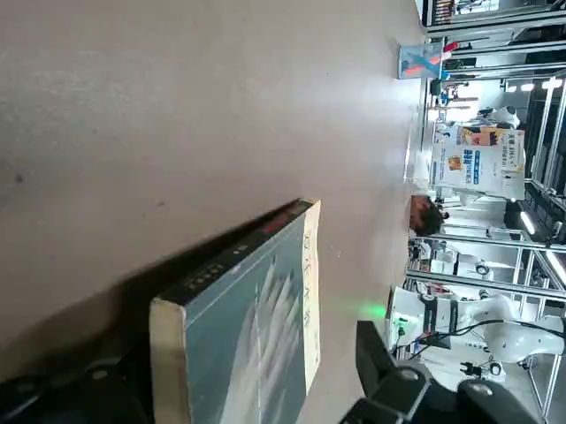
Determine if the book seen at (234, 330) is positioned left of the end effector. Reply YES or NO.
YES

